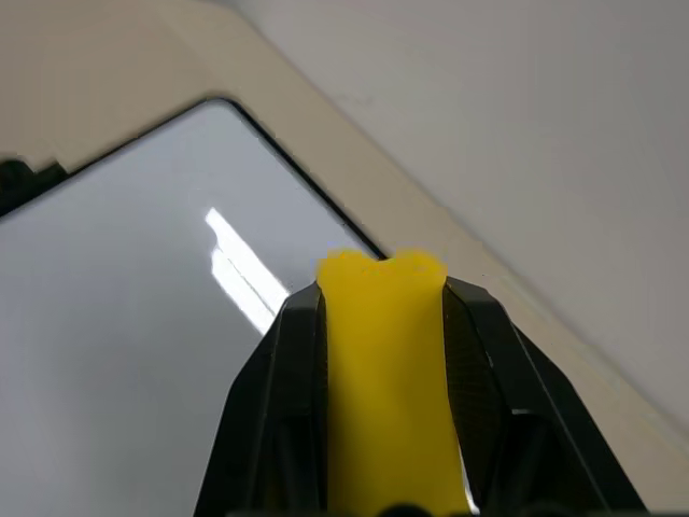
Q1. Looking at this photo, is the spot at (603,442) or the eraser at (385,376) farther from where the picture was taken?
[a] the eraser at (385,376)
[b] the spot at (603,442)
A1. [a]

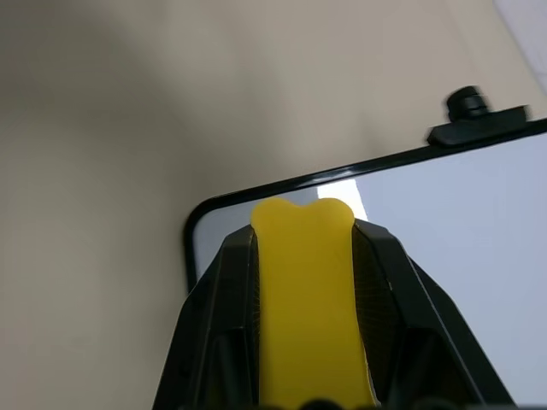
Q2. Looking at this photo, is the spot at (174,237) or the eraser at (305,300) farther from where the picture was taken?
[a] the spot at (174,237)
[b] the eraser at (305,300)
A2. [a]

